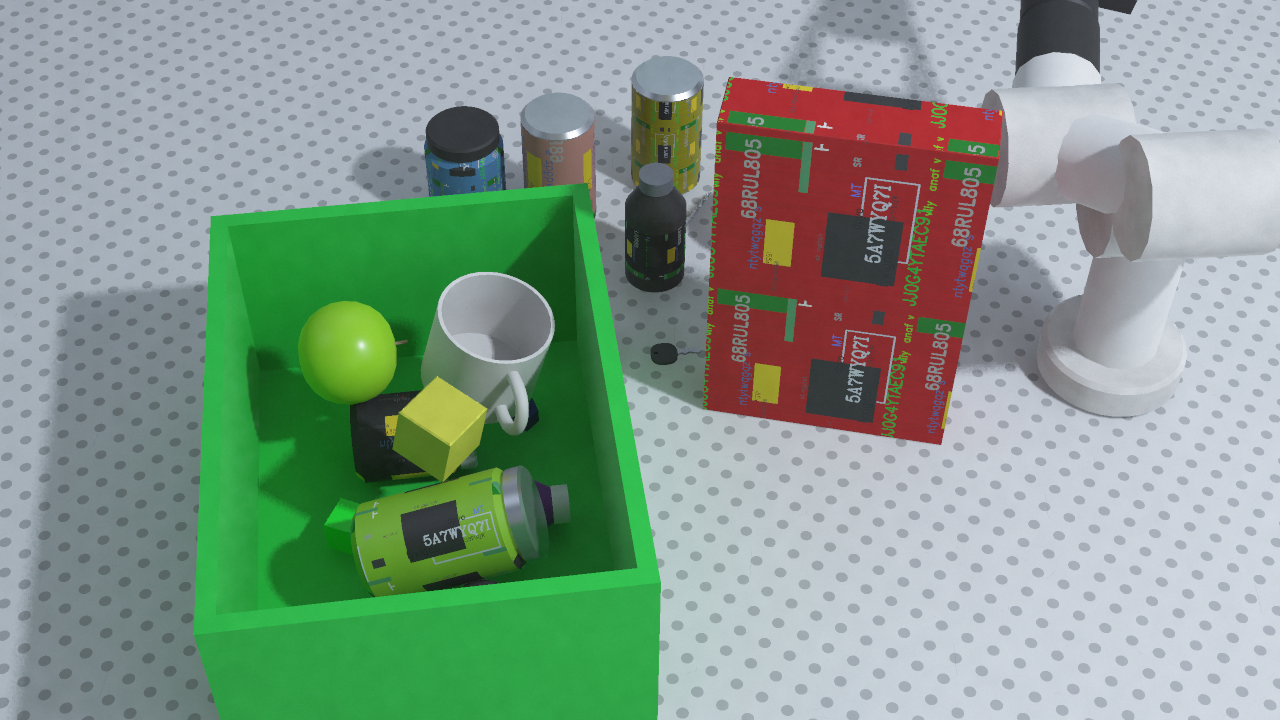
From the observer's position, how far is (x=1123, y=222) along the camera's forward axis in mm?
1295

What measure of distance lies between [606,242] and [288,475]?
0.380 meters

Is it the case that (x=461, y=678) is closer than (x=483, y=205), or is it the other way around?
(x=461, y=678)

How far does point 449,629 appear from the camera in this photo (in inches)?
44.94

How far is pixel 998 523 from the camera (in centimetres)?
138.7

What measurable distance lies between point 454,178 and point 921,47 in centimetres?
54.8

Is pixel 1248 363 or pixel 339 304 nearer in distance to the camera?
pixel 339 304

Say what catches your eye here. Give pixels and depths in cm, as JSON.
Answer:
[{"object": "can", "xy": [667, 118], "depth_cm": 157.8}, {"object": "jar", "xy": [464, 152], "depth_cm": 154.9}]

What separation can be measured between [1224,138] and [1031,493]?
325mm

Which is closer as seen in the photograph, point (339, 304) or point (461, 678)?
point (461, 678)

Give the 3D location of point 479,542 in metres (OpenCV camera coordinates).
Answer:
(-0.115, 0.130, 1.244)

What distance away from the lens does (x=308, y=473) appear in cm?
141.4

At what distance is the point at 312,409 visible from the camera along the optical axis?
1.462m

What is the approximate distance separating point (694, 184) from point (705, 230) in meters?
0.057

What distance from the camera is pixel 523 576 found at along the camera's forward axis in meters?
1.345

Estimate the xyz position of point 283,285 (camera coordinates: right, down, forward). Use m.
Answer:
(-0.291, -0.061, 1.424)

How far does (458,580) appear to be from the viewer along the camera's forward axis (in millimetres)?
1265

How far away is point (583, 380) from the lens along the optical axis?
1487mm
